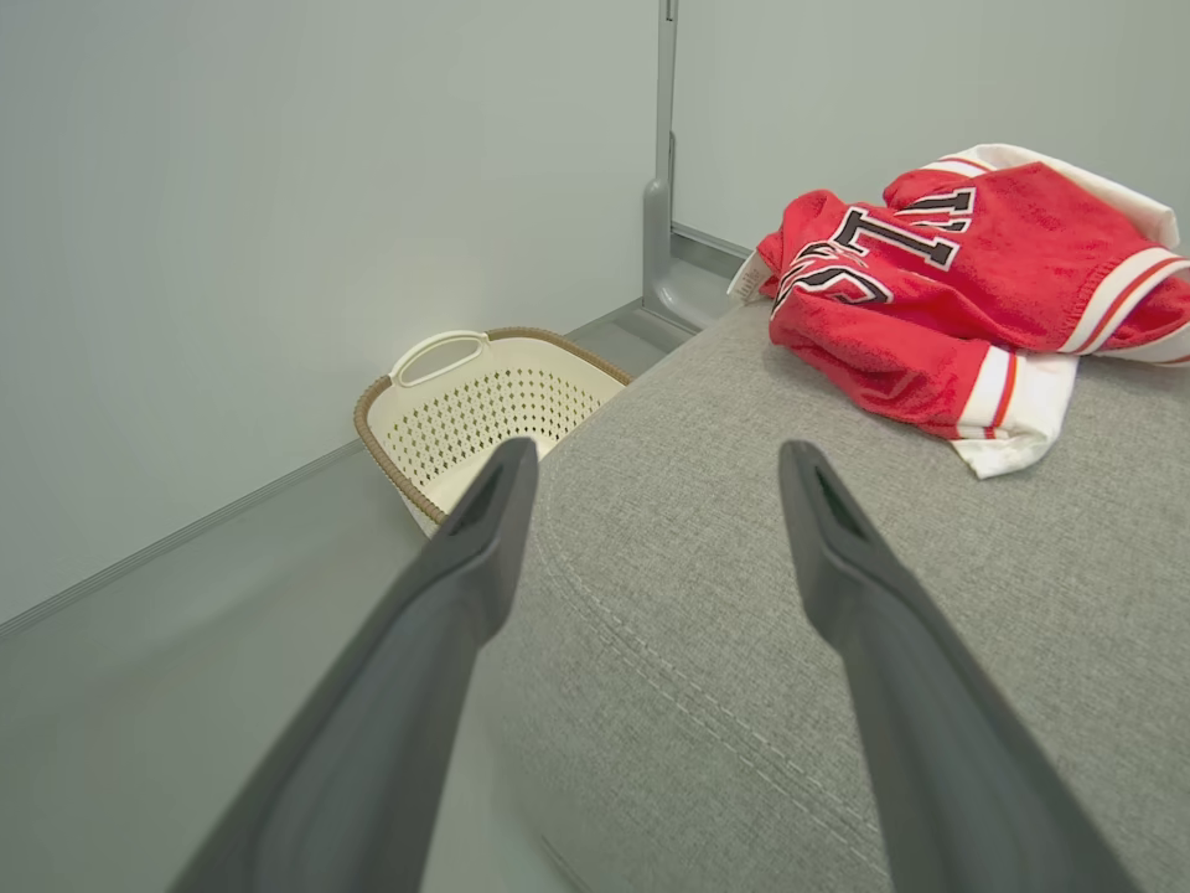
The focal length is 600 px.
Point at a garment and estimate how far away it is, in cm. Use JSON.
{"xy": [945, 289], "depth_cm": 26.1}
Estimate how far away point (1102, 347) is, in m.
0.261
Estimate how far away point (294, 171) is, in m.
0.473
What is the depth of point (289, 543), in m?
0.599
